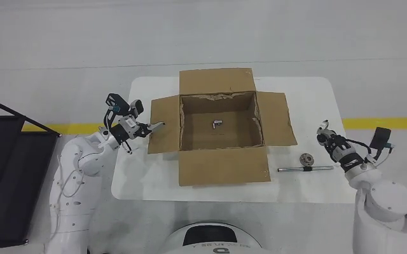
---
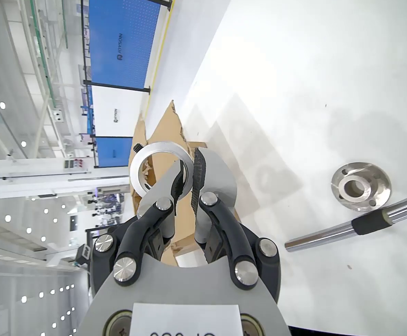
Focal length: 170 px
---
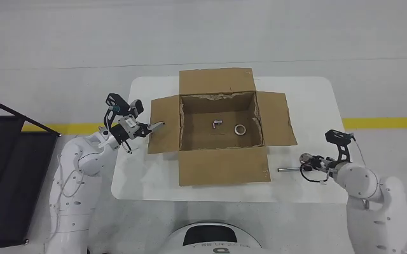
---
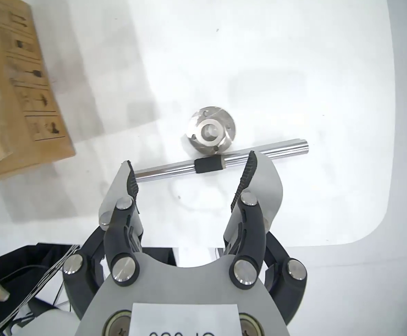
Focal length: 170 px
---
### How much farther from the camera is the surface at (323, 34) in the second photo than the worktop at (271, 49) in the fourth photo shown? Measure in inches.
1.3 inches

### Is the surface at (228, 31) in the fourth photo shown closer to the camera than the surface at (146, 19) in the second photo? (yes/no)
Yes

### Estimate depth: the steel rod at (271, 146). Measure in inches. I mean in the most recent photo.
7.6 inches

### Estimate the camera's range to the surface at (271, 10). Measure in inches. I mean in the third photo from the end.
10.0 inches

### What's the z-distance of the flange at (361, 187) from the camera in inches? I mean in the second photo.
7.1 inches

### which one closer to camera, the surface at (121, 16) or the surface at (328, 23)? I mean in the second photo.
The surface at (328, 23)

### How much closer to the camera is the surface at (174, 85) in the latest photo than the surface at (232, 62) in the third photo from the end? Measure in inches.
6.1 inches

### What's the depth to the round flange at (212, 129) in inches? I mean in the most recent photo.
7.3 inches

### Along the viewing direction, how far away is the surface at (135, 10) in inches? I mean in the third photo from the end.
77.3 inches

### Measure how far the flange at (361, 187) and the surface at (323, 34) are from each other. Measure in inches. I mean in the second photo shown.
7.8 inches

